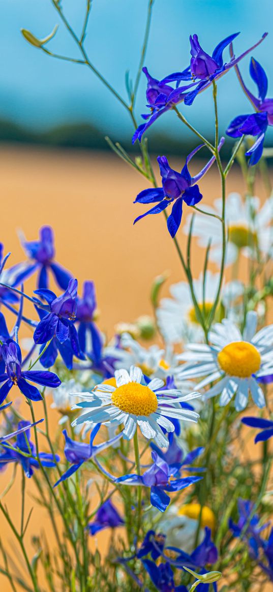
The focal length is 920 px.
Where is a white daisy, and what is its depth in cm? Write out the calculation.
Position in the image: (136, 406)
Opposite edges: (73, 393), (198, 414)
Size in pixels = sqrt((198 - 73)^2 + (414 - 393)^2) = 127 px
True size: about 3.9 cm
Distance from the camera = focal length * true size / size in pixels = 920 * 3.9 / 127 = 28.3 cm
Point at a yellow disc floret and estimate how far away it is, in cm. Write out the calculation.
Position in the image: (135, 399)
Opposite edges: (112, 394), (157, 405)
Size in pixels = sqrt((157 - 112)^2 + (405 - 394)^2) = 46 px
True size: about 1.4 cm
Distance from the camera = focal length * true size / size in pixels = 920 * 1.4 / 46 = 28.0 cm
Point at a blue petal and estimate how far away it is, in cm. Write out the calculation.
Position in the image: (259, 78)
Opposite edges: (252, 57), (263, 100)
Size in pixels = sqrt((263 - 252)^2 + (100 - 57)^2) = 44 px
True size: about 1.4 cm
Distance from the camera = focal length * true size / size in pixels = 920 * 1.4 / 44 = 29.3 cm
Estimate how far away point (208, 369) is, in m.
0.33
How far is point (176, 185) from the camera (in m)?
0.28
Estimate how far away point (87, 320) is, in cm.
37.9
